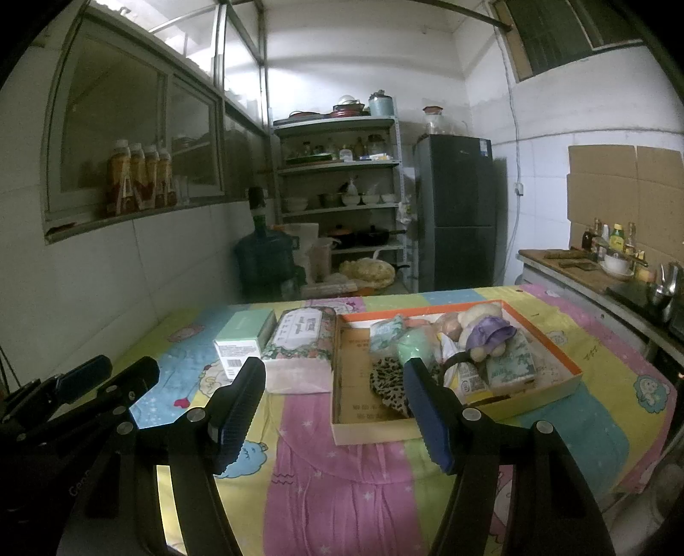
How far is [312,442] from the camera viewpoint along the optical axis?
0.229 metres

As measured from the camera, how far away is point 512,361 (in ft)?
0.746

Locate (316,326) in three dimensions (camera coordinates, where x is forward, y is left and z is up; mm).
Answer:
(337, 26, -45)

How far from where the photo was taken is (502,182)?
5.935 ft

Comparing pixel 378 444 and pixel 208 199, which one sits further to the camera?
pixel 208 199

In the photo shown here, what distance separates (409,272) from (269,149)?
64.75 inches

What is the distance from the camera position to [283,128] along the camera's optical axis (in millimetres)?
1766

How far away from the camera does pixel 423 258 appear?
216.0cm

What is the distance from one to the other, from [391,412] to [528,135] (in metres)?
2.123

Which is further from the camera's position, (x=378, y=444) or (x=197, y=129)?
(x=197, y=129)

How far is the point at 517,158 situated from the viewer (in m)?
1.509

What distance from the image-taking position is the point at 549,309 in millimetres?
404

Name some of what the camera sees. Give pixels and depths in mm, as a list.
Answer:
- leopard-print scrunchie (390, 385): 259 mm
- mint-green carton (244, 338): 309 mm
- shallow cardboard tray (548, 345): 270 mm
- purple hat (486, 330): 248 mm
- pale green pouch (413, 347): 281 mm

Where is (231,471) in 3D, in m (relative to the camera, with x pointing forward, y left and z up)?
(0.194, 0.100, -0.171)

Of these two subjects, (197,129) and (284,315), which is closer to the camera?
(284,315)

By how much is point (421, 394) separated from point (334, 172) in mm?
2278

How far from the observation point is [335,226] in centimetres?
224.5

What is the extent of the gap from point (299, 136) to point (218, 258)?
1.678 metres
